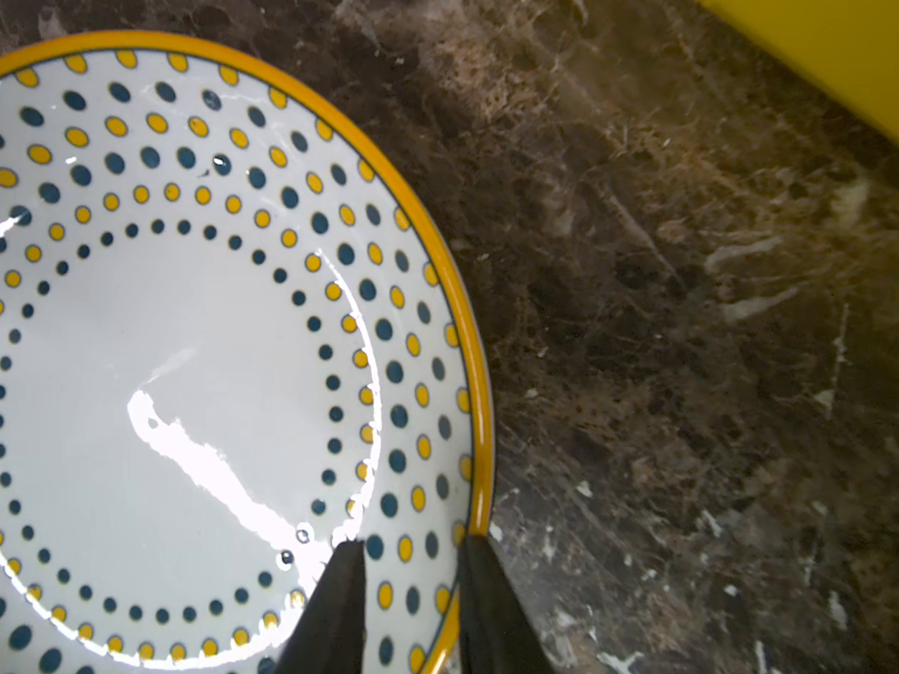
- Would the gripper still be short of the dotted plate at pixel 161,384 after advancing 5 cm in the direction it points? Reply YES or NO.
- YES
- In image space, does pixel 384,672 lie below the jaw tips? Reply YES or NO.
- YES.
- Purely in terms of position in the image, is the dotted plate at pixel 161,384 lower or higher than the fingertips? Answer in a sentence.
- The dotted plate at pixel 161,384 is higher in the image.
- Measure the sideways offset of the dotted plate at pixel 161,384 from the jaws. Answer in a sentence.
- Centering the tool tip on the dotted plate at pixel 161,384 calls for a sideways translation of 3 in to the left.
